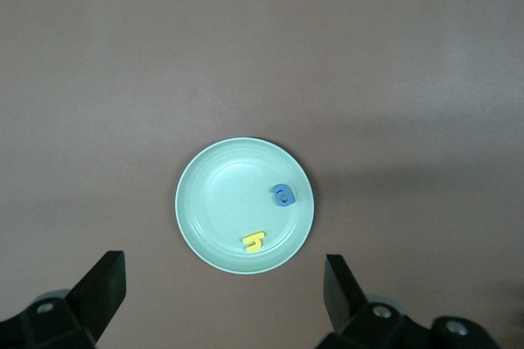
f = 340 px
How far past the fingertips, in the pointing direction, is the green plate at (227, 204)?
34.2 cm
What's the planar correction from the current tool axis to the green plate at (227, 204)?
left by 1.9 cm and down by 6.0 cm
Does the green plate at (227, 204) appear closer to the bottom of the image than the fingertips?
no
